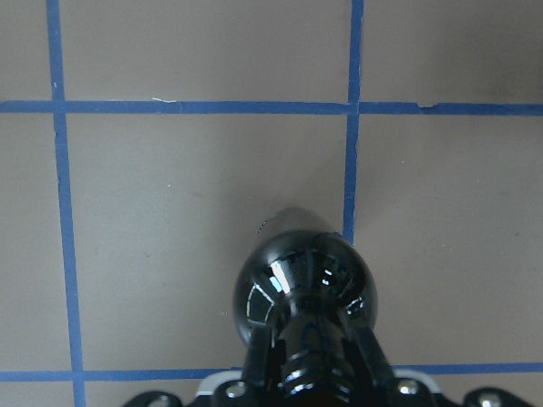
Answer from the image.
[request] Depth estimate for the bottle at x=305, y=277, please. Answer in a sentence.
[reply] The scene depth at the bottle at x=305, y=277 is 19.6 centimetres.
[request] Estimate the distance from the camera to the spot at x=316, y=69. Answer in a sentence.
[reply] From where the picture was taken, the spot at x=316, y=69 is about 34.3 centimetres away.
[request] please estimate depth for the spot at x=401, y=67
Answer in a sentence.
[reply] The spot at x=401, y=67 appears at a camera distance of 34.4 centimetres.
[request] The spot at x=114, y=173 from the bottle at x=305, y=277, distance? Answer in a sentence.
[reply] In the real scene, the spot at x=114, y=173 and the bottle at x=305, y=277 are separated by 22.5 centimetres, point to point.
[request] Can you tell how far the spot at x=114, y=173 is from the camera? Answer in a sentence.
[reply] The spot at x=114, y=173 lies at roughly 35.5 centimetres from the camera.
